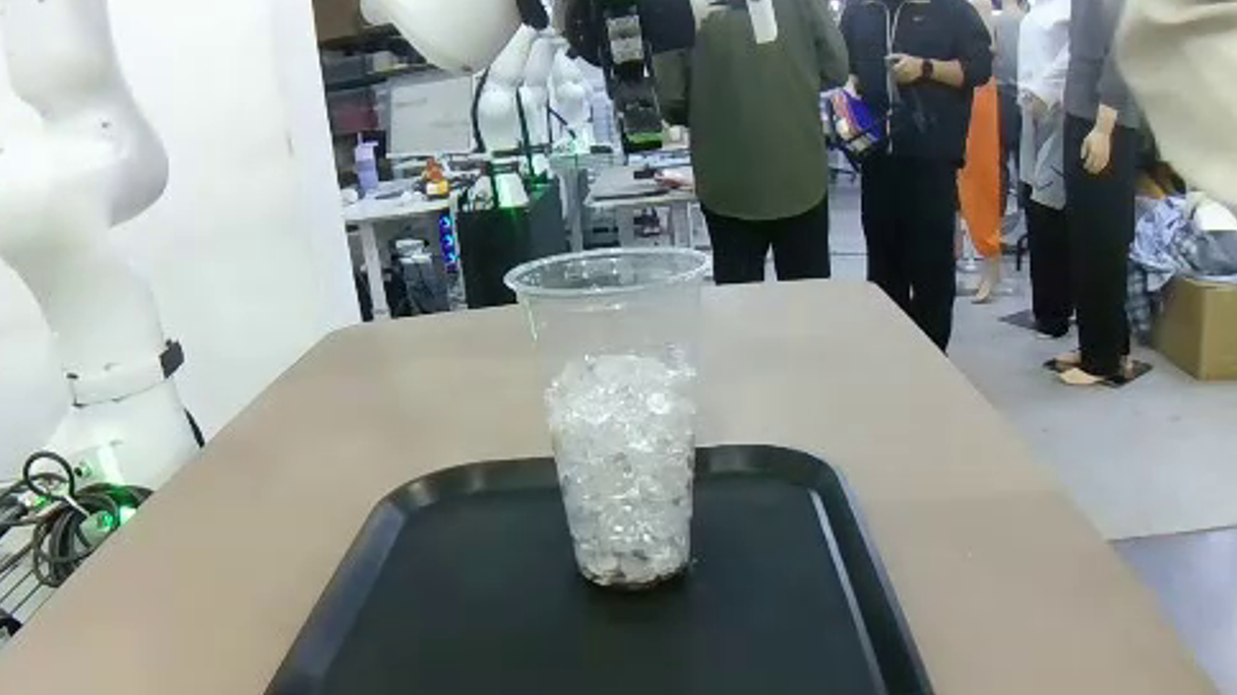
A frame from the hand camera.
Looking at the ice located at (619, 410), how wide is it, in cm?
5.7 centimetres.
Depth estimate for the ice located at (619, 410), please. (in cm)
37.8 centimetres.
